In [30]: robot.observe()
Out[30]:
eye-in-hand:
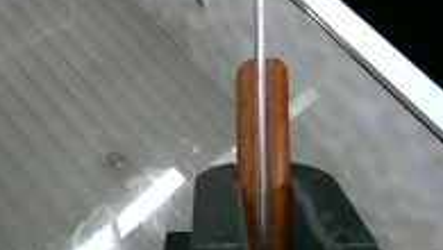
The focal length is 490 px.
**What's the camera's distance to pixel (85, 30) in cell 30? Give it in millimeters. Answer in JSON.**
{"value_mm": 264}

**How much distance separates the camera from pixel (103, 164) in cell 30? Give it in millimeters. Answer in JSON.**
{"value_mm": 225}

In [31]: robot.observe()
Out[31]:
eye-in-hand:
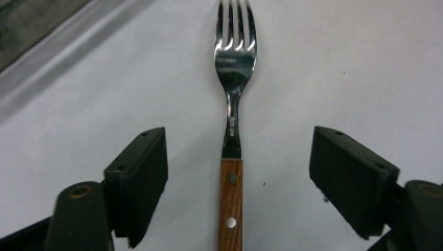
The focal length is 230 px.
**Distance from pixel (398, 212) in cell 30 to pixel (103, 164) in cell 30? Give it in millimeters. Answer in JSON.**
{"value_mm": 137}

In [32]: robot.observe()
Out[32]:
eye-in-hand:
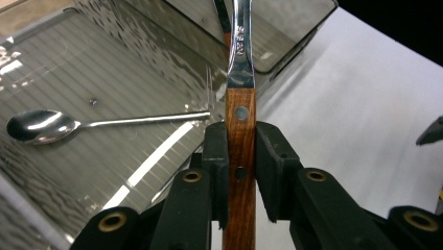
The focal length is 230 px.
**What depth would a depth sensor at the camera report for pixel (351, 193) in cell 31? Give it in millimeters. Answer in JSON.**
{"value_mm": 75}

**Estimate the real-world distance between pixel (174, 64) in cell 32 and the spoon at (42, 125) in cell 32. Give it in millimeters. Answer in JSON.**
{"value_mm": 133}

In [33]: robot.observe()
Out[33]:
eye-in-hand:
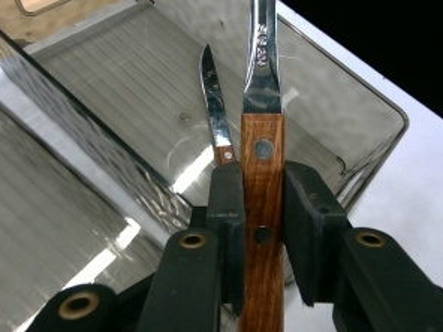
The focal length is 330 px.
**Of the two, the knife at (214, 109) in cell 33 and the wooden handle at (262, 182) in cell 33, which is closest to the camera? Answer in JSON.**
{"value": "wooden handle"}

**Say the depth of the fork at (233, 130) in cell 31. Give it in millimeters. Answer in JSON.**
{"value_mm": 142}

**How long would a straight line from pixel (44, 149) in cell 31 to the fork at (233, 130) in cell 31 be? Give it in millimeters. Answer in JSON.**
{"value_mm": 118}

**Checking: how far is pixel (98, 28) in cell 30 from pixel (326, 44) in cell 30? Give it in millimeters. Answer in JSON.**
{"value_mm": 124}

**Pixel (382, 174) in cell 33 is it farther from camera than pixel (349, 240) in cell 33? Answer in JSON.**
{"value": true}

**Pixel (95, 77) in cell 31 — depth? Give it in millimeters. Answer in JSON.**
{"value_mm": 142}

